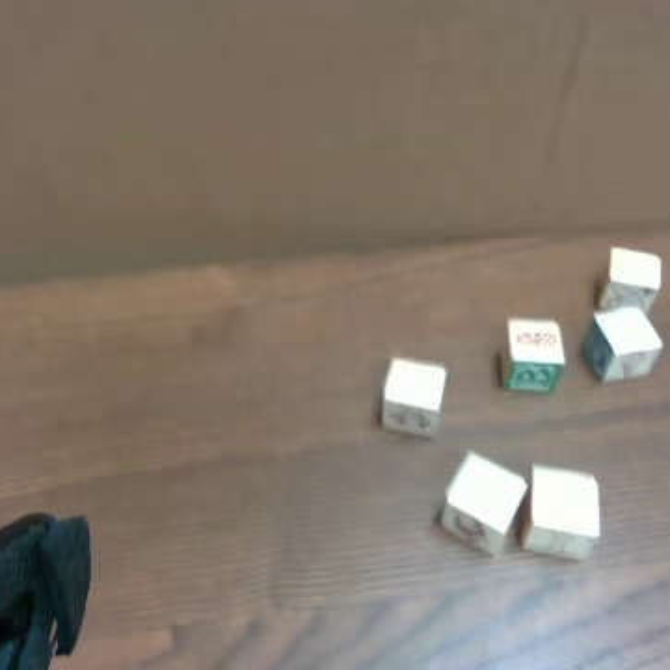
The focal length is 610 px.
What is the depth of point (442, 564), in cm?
29.9
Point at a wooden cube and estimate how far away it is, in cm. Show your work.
Position in the image: (486, 492)
Edges: (464, 540), (501, 467)
Span in the image = √((501 - 464)² + (540 - 467)²) = 82 px
Actual span ≈ 4.1 cm
Distance from the camera = focal length × actual span / span in the image = 610 × 4.1 / 82 = 30.5 cm
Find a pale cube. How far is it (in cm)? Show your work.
Position in the image: (415, 382)
Edges: (407, 431), (419, 362)
Span in the image = √((419 - 407)² + (431 - 362)²) = 70 px
Actual span ≈ 4.0 cm
Distance from the camera = focal length × actual span / span in the image = 610 × 4.0 / 70 = 34.9 cm
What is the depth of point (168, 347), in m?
0.398
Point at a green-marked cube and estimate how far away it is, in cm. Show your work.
Position in the image: (535, 360)
Edges: (534, 321), (534, 391)
Span in the image = 391 - 321 = 70 px
Actual span ≈ 4.2 cm
Distance from the camera = focal length × actual span / span in the image = 610 × 4.2 / 70 = 36.6 cm
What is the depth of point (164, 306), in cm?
42.3
